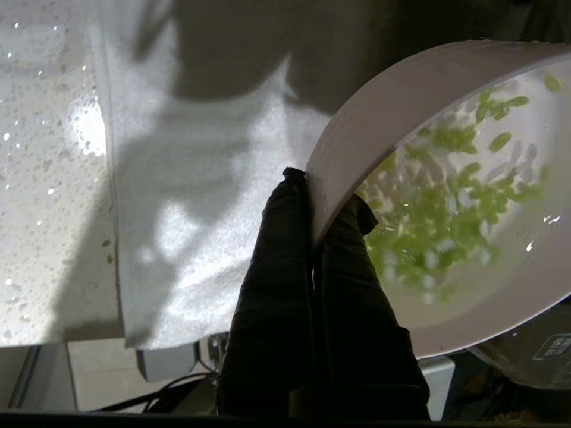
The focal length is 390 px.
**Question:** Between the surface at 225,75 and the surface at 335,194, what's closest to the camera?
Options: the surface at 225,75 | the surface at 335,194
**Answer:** the surface at 335,194

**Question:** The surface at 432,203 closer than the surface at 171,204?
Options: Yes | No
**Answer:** Yes

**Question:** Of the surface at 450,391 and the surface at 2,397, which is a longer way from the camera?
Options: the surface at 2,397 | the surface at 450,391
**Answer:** the surface at 2,397

